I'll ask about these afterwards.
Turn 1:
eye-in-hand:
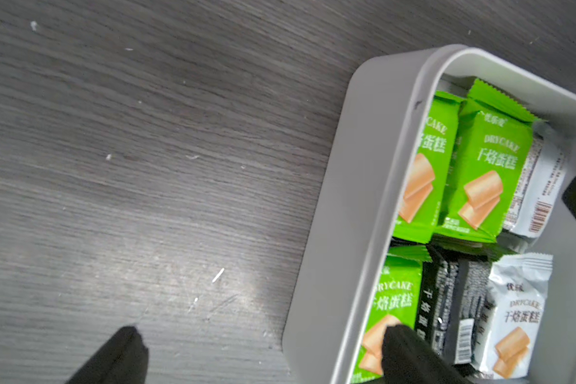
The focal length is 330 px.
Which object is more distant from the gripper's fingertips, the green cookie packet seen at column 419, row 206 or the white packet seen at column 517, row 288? the white packet
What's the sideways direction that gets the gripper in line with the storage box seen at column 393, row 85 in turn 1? right
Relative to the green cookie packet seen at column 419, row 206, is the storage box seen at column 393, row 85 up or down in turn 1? up
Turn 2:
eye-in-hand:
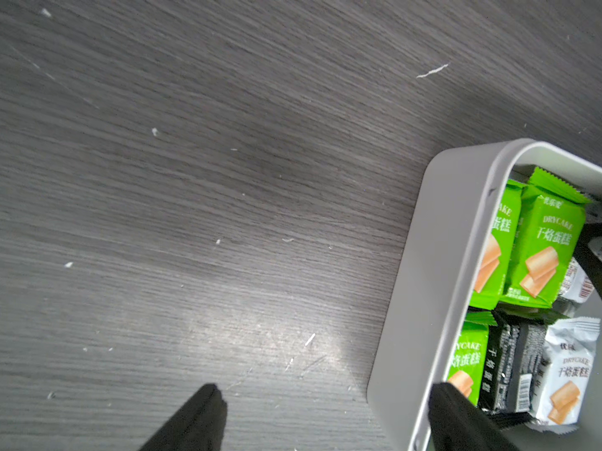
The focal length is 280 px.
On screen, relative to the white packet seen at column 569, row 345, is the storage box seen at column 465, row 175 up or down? up
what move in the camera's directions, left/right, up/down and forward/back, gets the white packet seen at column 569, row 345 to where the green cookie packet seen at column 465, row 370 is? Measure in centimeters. 9.2 centimetres to the left, 0.3 centimetres down and 3.2 centimetres back
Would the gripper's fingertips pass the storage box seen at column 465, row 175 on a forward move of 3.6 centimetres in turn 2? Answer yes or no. no
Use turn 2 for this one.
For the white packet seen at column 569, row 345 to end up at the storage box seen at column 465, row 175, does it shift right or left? left
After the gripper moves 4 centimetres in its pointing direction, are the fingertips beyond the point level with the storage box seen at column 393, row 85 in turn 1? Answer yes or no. no
